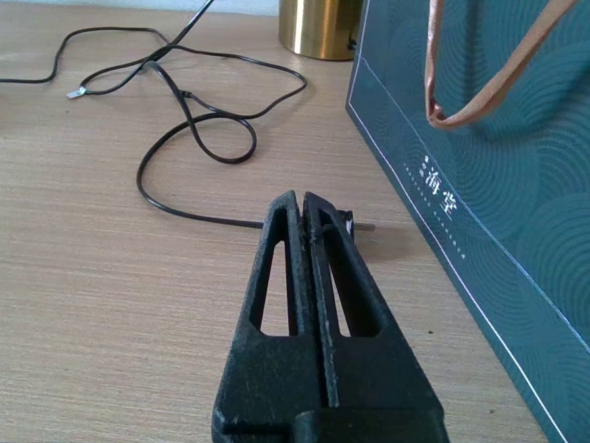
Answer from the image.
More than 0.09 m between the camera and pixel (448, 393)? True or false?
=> True
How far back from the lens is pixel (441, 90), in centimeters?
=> About 25.5 cm
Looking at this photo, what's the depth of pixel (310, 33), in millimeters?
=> About 457 mm
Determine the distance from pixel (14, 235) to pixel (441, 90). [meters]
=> About 0.288 m
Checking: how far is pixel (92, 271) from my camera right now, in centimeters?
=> About 25.7 cm
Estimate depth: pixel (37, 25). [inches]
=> About 19.8 in
